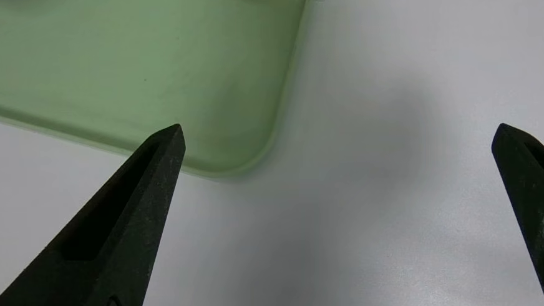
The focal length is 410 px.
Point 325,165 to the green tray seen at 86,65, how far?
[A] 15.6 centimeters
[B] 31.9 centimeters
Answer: [A]
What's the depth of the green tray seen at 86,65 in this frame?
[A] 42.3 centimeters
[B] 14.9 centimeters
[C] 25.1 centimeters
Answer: [C]
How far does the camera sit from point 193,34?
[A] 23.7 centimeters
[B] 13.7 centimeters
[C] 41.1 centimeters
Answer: [A]
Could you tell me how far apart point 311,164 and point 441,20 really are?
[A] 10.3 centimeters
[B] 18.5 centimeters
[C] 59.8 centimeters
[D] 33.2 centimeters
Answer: [A]
